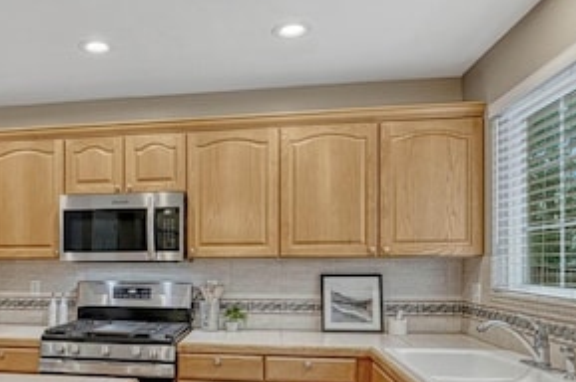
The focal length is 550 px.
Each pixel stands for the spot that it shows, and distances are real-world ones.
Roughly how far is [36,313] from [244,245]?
157 centimetres

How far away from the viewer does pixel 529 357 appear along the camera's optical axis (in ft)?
8.63

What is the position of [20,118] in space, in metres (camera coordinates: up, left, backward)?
(0.52, 1.88, -3.71)

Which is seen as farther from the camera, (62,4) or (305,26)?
(305,26)

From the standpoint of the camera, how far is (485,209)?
11.2ft

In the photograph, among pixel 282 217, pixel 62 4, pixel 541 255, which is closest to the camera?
pixel 62 4

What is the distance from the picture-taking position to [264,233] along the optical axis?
3.37m

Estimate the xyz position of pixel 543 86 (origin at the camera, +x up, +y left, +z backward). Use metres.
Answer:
(0.41, -1.04, -2.80)

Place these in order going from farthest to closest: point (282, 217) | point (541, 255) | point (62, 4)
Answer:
point (282, 217) > point (541, 255) > point (62, 4)

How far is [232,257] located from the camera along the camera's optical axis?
345 cm

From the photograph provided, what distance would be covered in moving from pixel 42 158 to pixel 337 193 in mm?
1861

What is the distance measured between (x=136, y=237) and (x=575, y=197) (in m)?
2.18

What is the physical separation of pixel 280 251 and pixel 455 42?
1392 mm

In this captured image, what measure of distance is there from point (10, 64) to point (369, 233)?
226 centimetres

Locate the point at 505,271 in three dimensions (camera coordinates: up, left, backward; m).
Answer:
(-0.44, -1.07, -3.16)

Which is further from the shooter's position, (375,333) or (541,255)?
(375,333)

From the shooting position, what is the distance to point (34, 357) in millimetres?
2919

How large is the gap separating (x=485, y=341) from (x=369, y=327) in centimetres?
64

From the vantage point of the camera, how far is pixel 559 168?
2.70m

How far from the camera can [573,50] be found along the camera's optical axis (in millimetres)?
2522

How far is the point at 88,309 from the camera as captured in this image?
11.4 feet

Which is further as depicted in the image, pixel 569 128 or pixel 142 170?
pixel 142 170

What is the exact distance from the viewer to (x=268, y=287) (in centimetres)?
361
